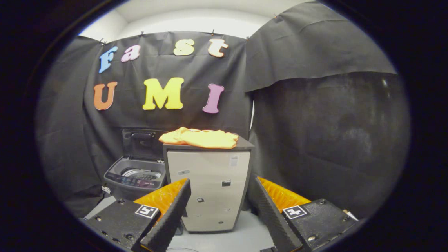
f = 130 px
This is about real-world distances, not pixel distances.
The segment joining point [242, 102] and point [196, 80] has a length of 465 mm.
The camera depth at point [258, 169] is 1012 mm.
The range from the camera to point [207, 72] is 1038 mm.
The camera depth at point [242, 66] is 1094 mm.
